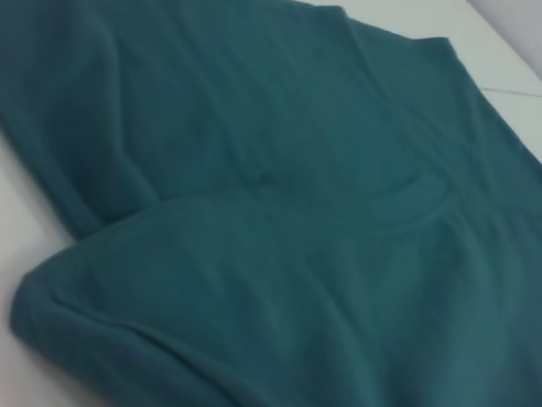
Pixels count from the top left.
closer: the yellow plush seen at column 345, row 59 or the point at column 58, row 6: yellow plush not found
the point at column 162, row 216 depth from viewpoint: 30.6 centimeters
Euclidean distance the shirt seen at column 266, row 291 to the point at column 51, row 357: 10.2 centimeters
